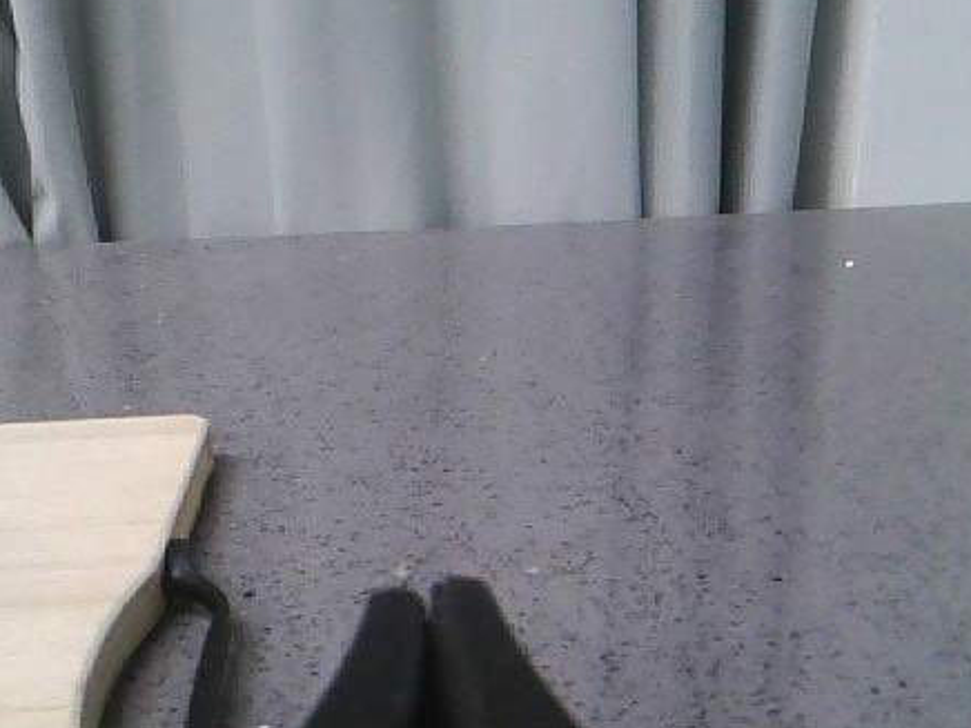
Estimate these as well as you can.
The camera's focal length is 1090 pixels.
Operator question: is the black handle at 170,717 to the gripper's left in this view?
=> Yes.
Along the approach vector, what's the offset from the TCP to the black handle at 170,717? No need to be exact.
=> Approx. 5 inches.
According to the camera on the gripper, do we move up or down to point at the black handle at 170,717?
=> Down.
